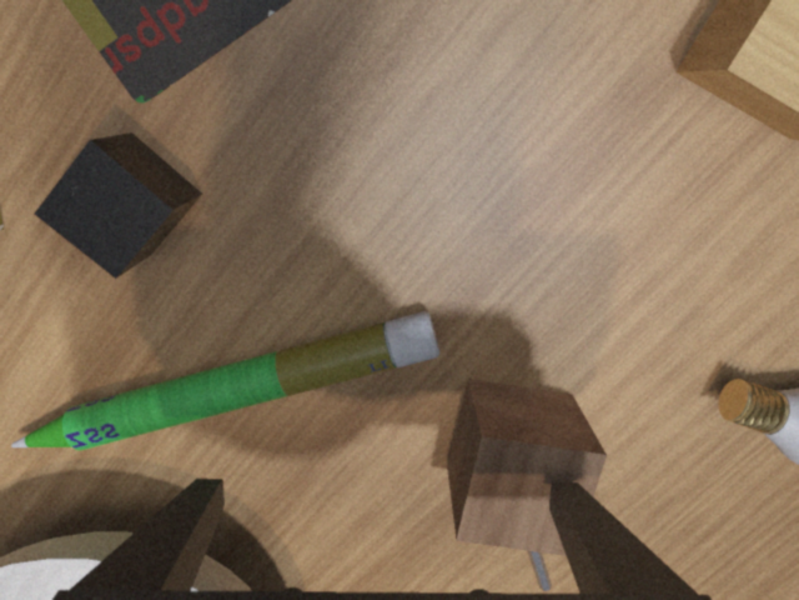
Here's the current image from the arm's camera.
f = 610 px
Q1. gripper has to go left to reach the driver bit? (Y/N)
A1. N

Q2. Lining up with the marker — what's the left/right and up/down move for the gripper (m)? Answer in a sentence.
A2. That's 0.045 meters to the left and 0.019 meters up.

Q3. Measure how far the bulb is from the gripper's fingertips. Give it in m. Answer in a sentence.
A3. I estimate 0.116 meters.

Q4. Tool tip moves 0.082 meters along its heading. Still short of the driver bit afterwards? (Y/N)
A4. N

Q5. Relative to the TCP, is the cube at [117, 201] off to the right? (Y/N)
A5. N

Q6. Relative to my fingertips, how far to the side is the cube at [517, 464] (m)? Answer in a sentence.
A6. It comes to 0.036 meters to the right.

